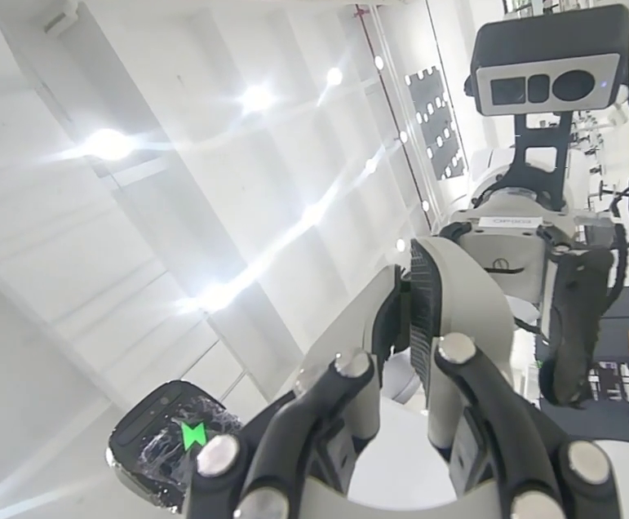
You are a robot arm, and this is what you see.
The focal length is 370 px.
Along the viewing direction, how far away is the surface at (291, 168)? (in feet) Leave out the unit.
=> 19.8
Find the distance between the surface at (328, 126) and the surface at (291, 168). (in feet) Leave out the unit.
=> 3.6
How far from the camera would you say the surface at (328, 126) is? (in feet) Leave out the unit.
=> 21.0
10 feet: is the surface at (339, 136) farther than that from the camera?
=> yes
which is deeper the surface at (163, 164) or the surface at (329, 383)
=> surface at (163, 164)
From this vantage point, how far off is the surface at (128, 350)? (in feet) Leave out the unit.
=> 16.0
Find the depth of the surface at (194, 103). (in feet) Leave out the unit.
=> 17.4
